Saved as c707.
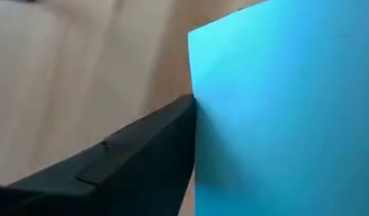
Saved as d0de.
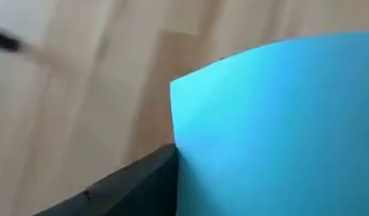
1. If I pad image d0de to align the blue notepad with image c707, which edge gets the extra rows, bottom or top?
Bottom.
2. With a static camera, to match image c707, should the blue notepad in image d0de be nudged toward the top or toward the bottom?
Toward the top.
